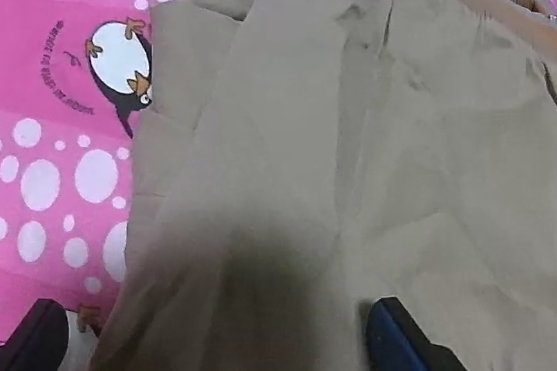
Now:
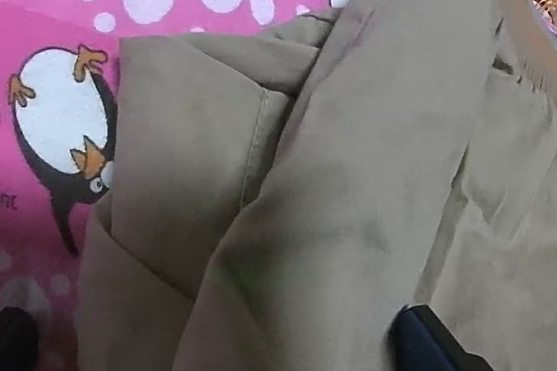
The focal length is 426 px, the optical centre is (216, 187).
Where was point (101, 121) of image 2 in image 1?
[145, 60]
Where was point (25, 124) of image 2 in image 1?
[97, 67]
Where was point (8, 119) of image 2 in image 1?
[86, 66]
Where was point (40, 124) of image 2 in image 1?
[106, 66]
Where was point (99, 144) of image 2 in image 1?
[145, 74]
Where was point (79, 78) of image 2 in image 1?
[128, 37]
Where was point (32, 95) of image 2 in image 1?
[100, 50]
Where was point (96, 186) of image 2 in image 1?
[144, 100]
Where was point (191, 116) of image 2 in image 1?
[190, 36]
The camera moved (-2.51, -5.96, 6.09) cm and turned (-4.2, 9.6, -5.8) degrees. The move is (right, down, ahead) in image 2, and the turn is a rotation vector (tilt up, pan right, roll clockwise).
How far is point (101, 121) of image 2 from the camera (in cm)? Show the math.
Same point in image 1: (145, 60)
Lens distortion: small
Corrected for the turn = (145, 60) rotated by (4.2, -9.6, 5.8) degrees = (82, 8)
Shift in y = 8 − 121 = -113 px
Pixels from centre = 8 − 187 = -179 px
Depth = (focal length × move down − pixels from centre × move ahead) ÷ shift = (426 × (-5.96) − (-179) × 6.09) ÷ (-113) = (-2538.96 − (-1090.11)) ÷ (-113) = -1448.85 ÷ (-113) = 12.8 cm
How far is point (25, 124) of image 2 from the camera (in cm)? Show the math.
Same point in image 1: (97, 67)
Lens distortion: too large to triangulate
Depth by eye ≈ 11.5 cm
